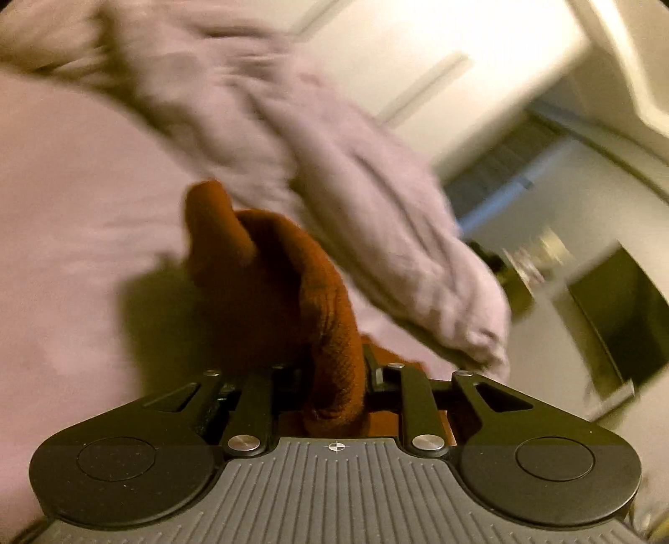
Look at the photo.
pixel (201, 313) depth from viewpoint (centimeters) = 27.6
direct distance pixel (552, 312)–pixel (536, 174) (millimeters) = 1570
